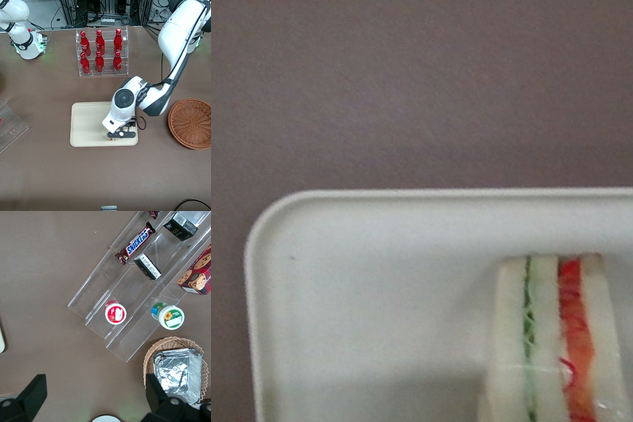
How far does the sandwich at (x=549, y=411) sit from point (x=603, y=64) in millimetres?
About 156 mm.
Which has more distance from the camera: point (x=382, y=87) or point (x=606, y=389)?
Point (x=382, y=87).
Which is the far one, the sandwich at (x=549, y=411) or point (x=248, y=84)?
Point (x=248, y=84).
